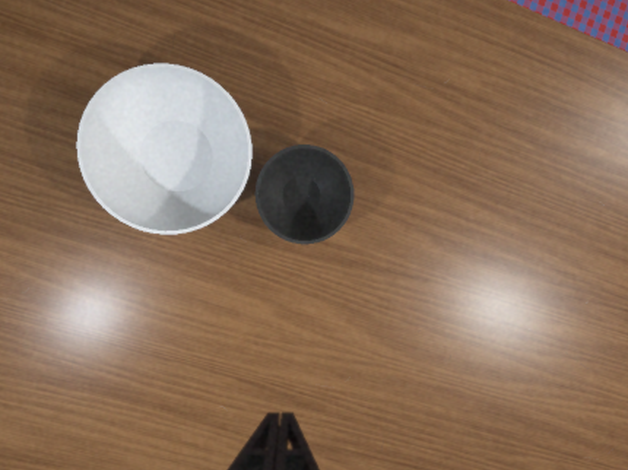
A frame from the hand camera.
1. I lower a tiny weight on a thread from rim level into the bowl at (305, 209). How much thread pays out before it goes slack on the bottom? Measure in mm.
46
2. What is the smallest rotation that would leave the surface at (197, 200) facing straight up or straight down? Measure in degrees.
34
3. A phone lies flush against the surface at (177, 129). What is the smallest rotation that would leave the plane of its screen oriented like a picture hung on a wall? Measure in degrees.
90
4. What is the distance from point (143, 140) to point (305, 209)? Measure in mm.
200
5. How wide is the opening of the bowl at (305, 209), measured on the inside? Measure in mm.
101
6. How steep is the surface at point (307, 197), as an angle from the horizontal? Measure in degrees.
0
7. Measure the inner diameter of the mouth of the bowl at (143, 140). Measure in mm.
166
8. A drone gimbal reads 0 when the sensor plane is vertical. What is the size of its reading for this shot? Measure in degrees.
82
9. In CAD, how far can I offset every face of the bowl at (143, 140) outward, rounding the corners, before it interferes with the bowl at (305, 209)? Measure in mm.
10
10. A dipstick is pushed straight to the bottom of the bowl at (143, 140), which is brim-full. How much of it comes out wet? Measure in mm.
57
